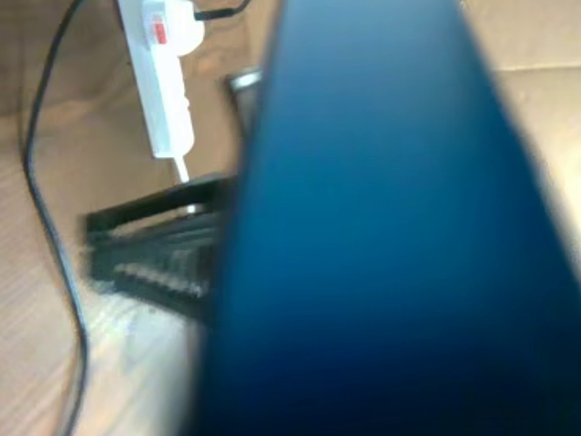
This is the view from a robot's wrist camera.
Looking at this photo, what's the depth of the spot at (170,364)?
About 545 mm

Looking at this photo, what's the depth of the spot at (550,52)?
About 800 mm

Looking at this photo, what's the depth of the spot at (43,230)?
About 371 mm

Looking at this photo, what's the depth of the spot at (112,144)?
About 465 mm

Looking at this photo, what's the depth of the spot at (114,372)?
About 447 mm

Looking at this photo, what's the depth of the spot at (109,236)?
About 248 mm

